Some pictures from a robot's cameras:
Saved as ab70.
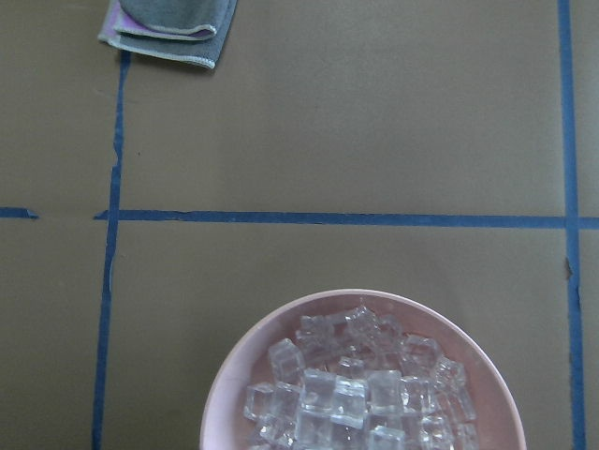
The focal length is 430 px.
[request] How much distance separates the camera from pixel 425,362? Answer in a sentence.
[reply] The depth of pixel 425,362 is 32.0 cm.
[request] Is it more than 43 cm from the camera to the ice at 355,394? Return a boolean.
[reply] False
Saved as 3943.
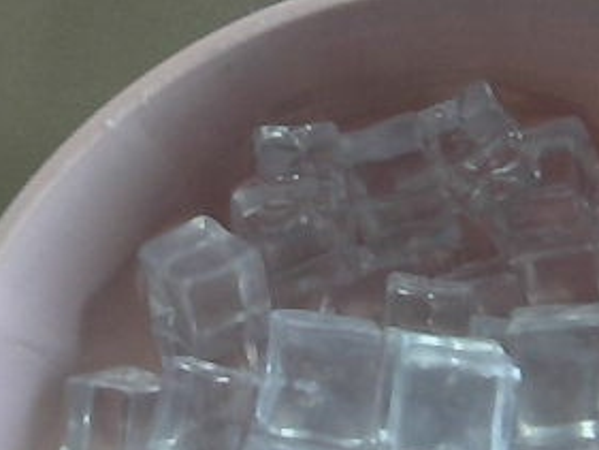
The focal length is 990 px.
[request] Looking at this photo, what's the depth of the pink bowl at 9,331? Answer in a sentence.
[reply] Along the camera's viewing axis, the pink bowl at 9,331 is 18.0 cm out.
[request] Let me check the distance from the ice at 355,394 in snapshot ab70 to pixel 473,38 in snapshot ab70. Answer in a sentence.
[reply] Measured point to point, the ice at 355,394 in snapshot ab70 and pixel 473,38 in snapshot ab70 are 32.2 cm apart.
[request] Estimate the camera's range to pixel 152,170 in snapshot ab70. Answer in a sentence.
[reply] Looking through the camera, pixel 152,170 in snapshot ab70 is about 40.5 cm away.
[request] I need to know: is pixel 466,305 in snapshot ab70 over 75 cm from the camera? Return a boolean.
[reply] False
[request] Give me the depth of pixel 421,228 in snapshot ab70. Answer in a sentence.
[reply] Relative to the camera, pixel 421,228 in snapshot ab70 sits at a depth of 37.6 cm.
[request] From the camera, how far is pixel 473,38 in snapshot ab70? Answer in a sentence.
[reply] The depth at pixel 473,38 in snapshot ab70 is 39.0 cm.
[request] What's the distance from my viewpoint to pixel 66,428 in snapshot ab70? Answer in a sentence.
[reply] Seen from the camera, pixel 66,428 in snapshot ab70 lies at a depth of 38.7 cm.
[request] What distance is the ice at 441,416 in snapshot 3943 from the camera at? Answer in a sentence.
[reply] Measured from the camera, the ice at 441,416 in snapshot 3943 is 19.2 cm away.
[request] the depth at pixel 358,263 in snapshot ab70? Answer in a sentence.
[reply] The distance between the lens and pixel 358,263 in snapshot ab70 is 37.8 cm.
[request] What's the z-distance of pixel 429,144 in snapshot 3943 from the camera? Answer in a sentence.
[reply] The picture puts pixel 429,144 in snapshot 3943 at a depth of 21.3 cm.
